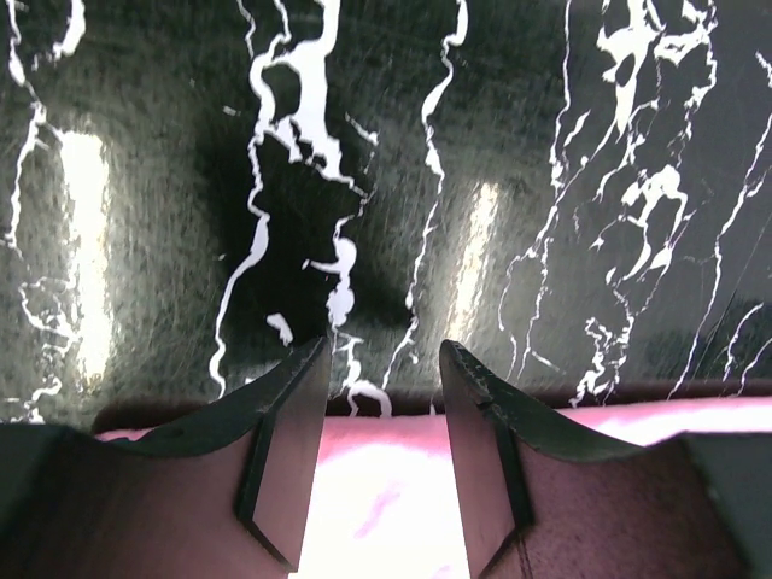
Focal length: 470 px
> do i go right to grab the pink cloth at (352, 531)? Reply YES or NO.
NO
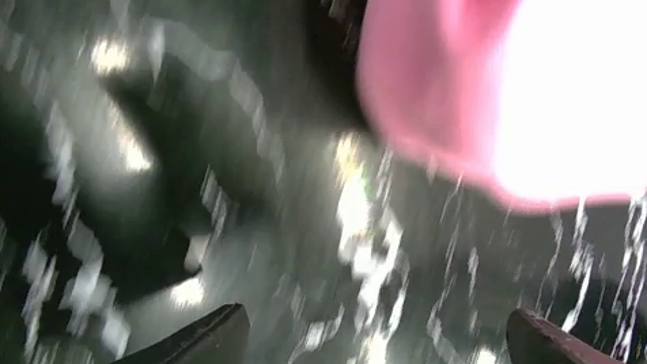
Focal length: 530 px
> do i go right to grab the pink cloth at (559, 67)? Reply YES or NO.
YES
